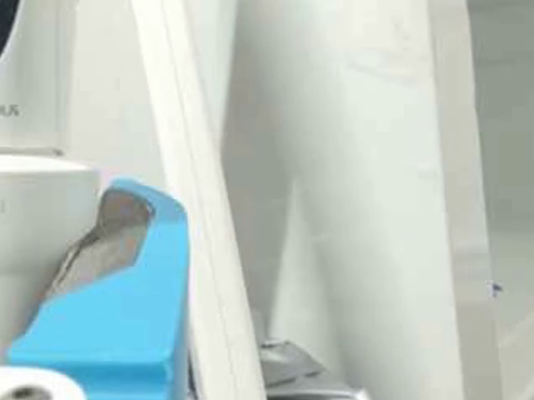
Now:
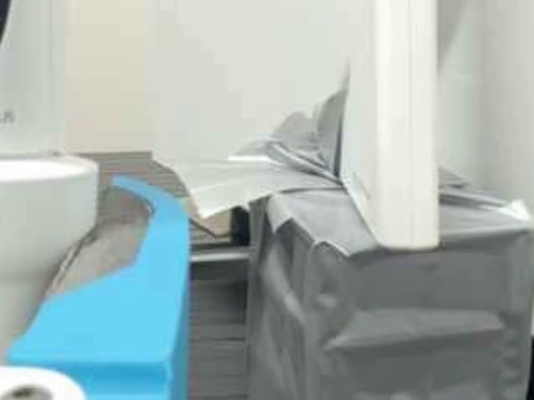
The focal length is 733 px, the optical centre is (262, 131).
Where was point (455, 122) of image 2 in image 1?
[305, 299]
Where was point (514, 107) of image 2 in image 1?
[350, 282]
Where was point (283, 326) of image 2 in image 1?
out of view
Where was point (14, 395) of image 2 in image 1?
on the gripper
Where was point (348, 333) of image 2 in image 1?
out of view
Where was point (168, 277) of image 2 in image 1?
on the gripper
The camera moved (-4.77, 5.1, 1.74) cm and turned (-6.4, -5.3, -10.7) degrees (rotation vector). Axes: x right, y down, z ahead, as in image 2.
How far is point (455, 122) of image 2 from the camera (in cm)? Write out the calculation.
Match in image 1: (305, 299)
Lens distortion: small
Corrected for the turn = (305, 299) rotated by (6.4, 5.3, 10.7) degrees = (348, 227)
Disparity in x = 348 − 455 = -107 px
Pixels from centre = 348 − 262 = 86 px
Depth = (focal length × move right − pixels from centre × move ahead) ÷ disparity = (733 × (-4.77) − 86 × 1.74) ÷ (-107) = (-3496.41 − 149.64) ÷ (-107) = -3646.05 ÷ (-107) = 34.1 cm
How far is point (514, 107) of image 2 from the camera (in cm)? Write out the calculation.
Match in image 1: (350, 282)
Lens distortion: small
Corrected for the turn = (350, 282) rotated by (6.4, 5.3, 10.7) degrees = (395, 220)
Disparity in x = 395 − 514 = -119 px
Pixels from centre = 395 − 262 = 133 px
Depth = (focal length × move right − pixels from centre × move ahead) ÷ disparity = (733 × (-4.77) − 133 × 1.74) ÷ (-119) = (-3496.41 − 231.42) ÷ (-119) = -3727.83 ÷ (-119) = 31.3 cm
